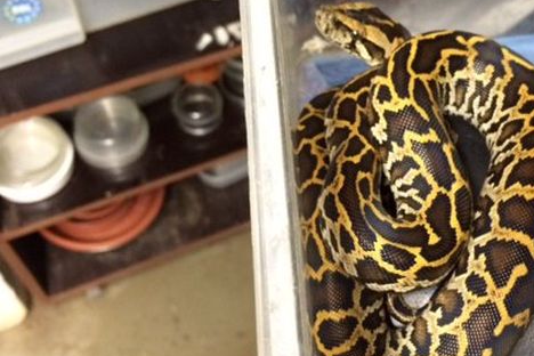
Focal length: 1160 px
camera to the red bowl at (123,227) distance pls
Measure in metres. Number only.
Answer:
2.41
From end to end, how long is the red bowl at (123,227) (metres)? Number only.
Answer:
0.23
